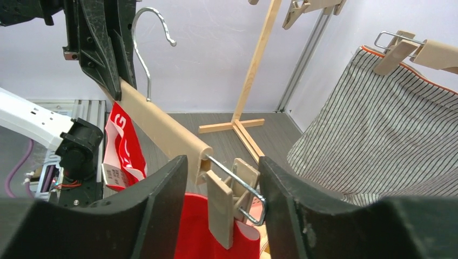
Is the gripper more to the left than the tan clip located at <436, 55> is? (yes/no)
yes
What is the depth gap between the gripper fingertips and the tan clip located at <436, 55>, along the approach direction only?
About 17.2 cm.
